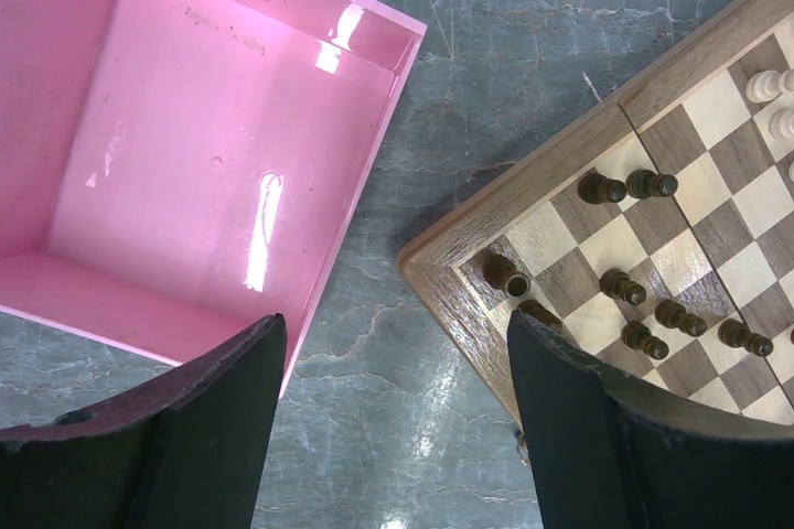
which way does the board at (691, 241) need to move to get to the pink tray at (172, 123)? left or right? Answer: Left
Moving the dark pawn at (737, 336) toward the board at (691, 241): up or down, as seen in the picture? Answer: Up
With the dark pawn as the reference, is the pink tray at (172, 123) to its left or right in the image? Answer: Left
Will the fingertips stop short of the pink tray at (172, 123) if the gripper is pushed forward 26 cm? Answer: No
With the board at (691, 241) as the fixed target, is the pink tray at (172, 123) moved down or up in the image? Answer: Down
